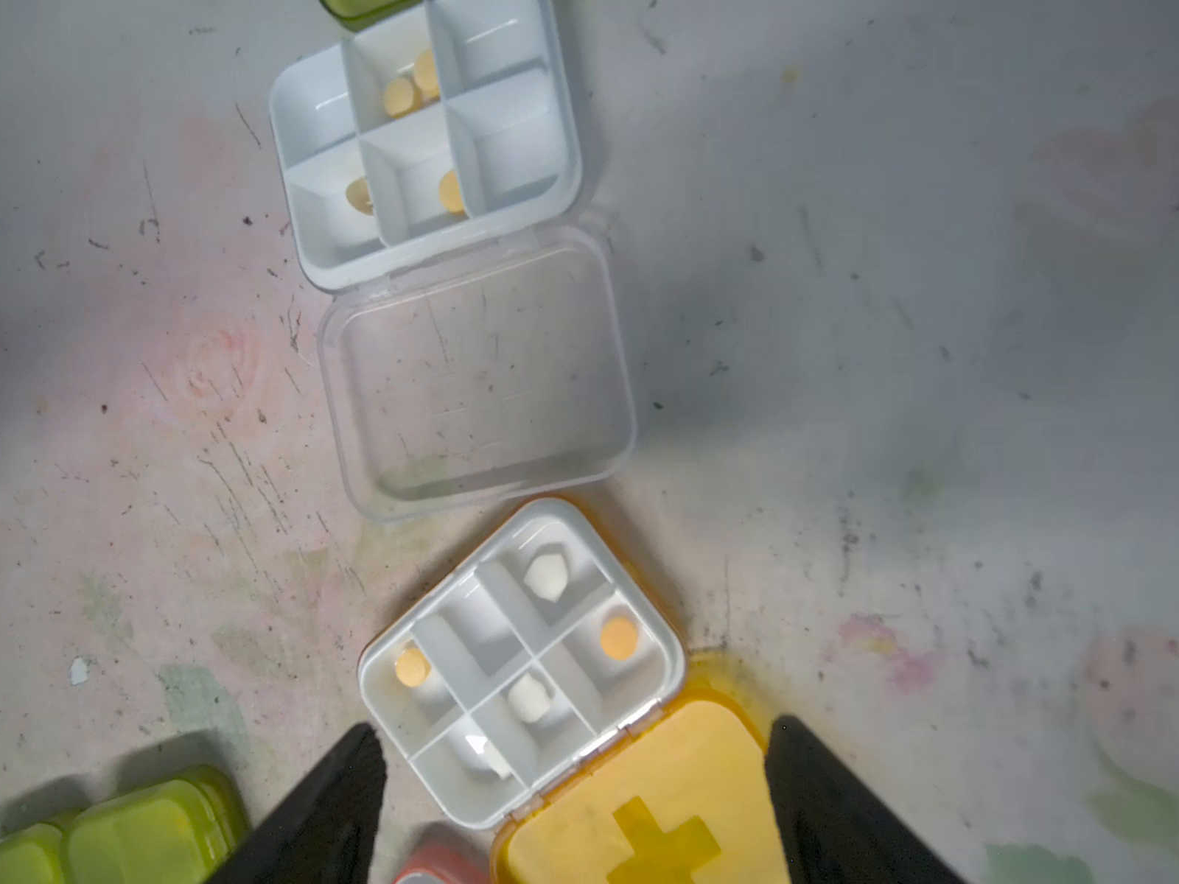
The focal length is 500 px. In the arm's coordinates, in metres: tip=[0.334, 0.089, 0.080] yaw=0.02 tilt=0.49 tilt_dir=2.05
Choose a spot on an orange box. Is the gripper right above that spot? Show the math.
Orange box: at (520, 660)
Going straight down, the gripper lands at: (606, 628)
Gap right in the picture ≈ -0.025 m
Gap up in the picture ≈ -0.009 m
Picture right, in the arm's axes = (cos(yaw), sin(yaw)) = (cos(0.02), sin(0.02)) = (1.000, 0.020)
Picture up, in the arm's axes = (-sin(yaw), cos(yaw)) = (-0.020, 1.000)
Move = gap right × picture right + gap up × picture up = -0.025 × (1.000, 0.020) + (-0.009) × (-0.020, 1.000) = (-0.025, -0.009) m
Goal = tip + move = (0.334, 0.089) + (-0.025, -0.009) = (0.309, 0.080) m
Distance to move = √((-0.025)² + (-0.009)²) = 0.027 m
Lined up (within 0.02 m)? 0.027 ≥ 0.02, so no
